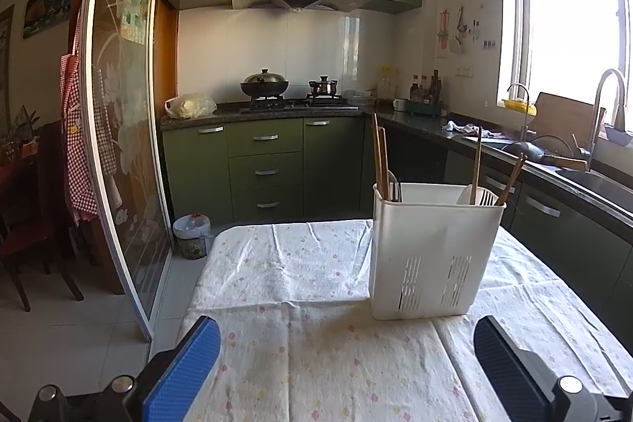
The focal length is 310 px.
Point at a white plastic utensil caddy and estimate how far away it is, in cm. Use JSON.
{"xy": [430, 246], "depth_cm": 32.5}
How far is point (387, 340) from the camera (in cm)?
34.8
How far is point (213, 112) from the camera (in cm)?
178.5
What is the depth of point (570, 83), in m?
1.11
